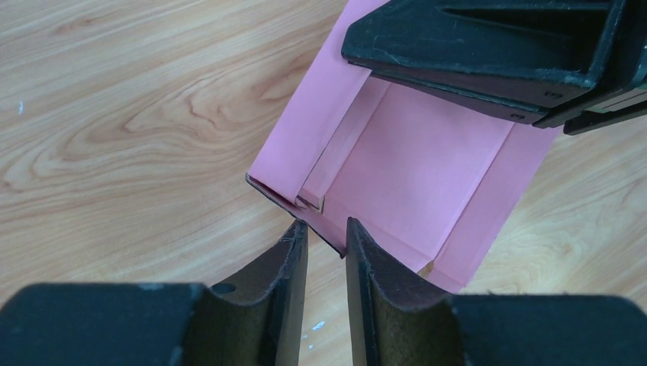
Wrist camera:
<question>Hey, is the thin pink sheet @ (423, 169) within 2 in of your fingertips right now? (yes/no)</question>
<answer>no</answer>
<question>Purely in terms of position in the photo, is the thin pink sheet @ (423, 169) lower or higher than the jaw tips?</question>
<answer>higher</answer>
